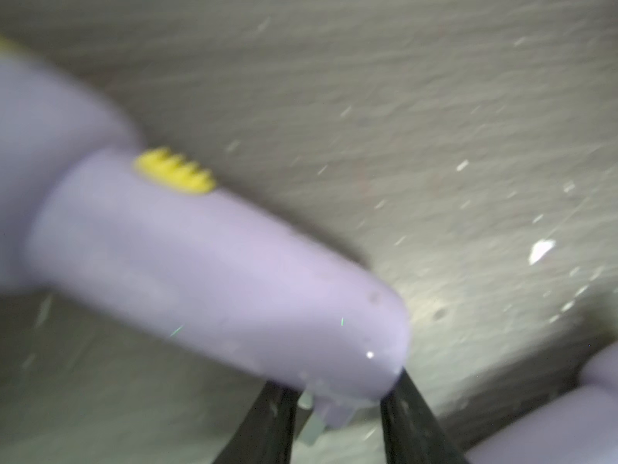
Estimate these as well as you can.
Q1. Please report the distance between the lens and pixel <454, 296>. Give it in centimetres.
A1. Approx. 9.8 cm

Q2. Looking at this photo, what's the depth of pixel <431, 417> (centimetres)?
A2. Approx. 6.6 cm

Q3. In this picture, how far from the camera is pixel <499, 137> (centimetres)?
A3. Approx. 9.2 cm

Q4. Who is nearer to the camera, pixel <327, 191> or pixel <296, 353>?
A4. Pixel <296, 353>

